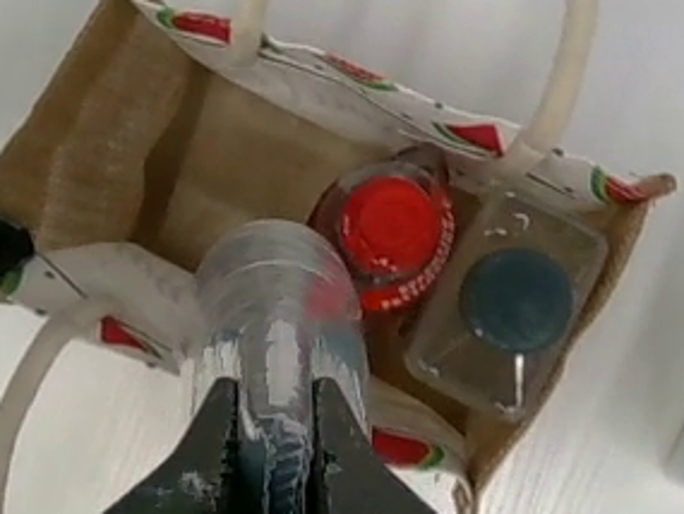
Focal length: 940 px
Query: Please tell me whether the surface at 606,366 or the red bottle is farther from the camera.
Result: the surface at 606,366
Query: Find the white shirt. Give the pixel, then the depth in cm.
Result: not in this picture
